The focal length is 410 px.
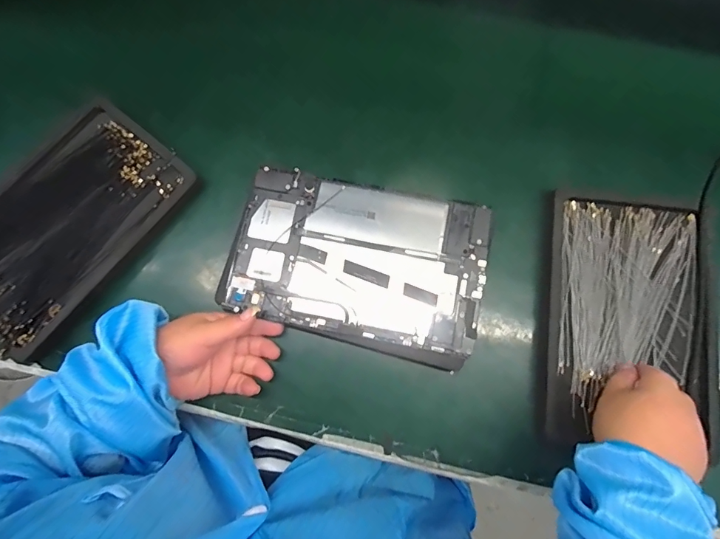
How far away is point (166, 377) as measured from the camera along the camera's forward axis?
14.06 inches

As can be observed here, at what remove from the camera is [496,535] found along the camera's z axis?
0.976 m

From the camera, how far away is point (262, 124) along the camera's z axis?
0.460 m

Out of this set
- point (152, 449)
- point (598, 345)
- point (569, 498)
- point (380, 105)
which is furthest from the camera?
point (380, 105)

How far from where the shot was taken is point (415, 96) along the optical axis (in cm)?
48.5

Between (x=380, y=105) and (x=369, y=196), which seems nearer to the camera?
(x=369, y=196)

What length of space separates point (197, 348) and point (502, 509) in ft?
3.136

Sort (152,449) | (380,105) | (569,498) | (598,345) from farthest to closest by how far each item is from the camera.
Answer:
1. (380,105)
2. (598,345)
3. (152,449)
4. (569,498)

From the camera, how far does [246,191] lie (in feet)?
1.503

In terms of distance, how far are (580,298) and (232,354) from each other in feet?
1.120

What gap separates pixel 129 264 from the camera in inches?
16.63

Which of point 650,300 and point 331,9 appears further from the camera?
point 331,9

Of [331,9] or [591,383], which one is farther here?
[331,9]

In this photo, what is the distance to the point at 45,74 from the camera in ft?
1.727

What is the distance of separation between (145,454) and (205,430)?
59 mm

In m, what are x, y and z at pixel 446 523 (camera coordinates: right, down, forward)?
(0.088, 0.259, 0.419)

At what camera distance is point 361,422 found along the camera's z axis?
1.311 feet

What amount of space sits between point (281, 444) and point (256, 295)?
0.139 m

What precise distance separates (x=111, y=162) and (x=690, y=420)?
579 mm

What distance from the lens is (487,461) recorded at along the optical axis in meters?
0.390

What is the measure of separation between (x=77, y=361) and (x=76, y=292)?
0.288ft

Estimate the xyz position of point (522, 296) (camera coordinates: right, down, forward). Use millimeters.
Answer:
(163, 27, 414)

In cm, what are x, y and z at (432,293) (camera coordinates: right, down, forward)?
(6.9, 2.3, 39.2)
